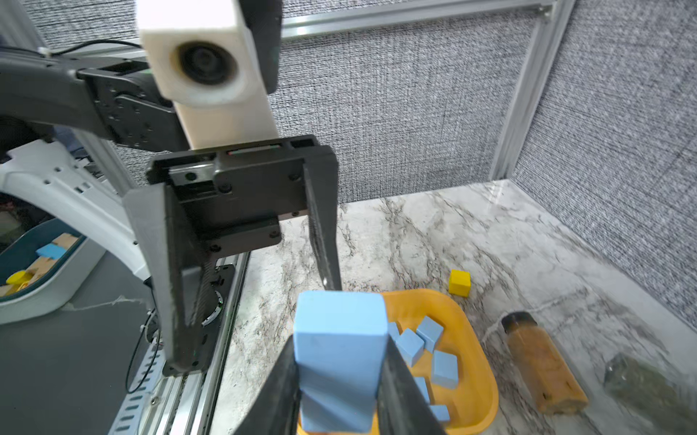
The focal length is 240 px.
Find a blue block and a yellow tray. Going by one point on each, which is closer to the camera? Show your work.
Blue block: pixel (339, 328), depth ≈ 7.3 cm
Yellow tray: pixel (470, 401), depth ≈ 30.4 cm
Depths: 7.3 < 30.4
Closer to the camera: blue block
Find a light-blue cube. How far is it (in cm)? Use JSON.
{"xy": [410, 343], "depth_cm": 35.8}
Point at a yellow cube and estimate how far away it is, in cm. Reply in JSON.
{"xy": [461, 283], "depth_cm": 43.4}
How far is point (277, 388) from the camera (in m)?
0.069
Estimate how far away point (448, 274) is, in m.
0.487
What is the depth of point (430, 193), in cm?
70.7
